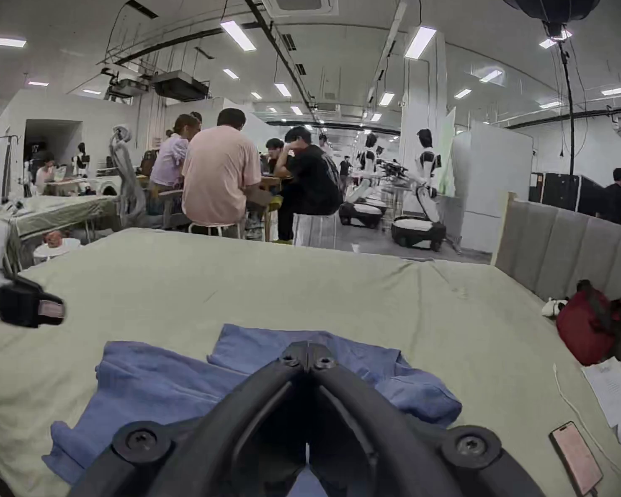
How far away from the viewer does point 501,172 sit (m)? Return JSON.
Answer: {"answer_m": 2.36}
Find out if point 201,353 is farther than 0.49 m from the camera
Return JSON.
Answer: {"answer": false}
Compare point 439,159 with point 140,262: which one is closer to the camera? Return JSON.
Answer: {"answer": "point 140,262"}
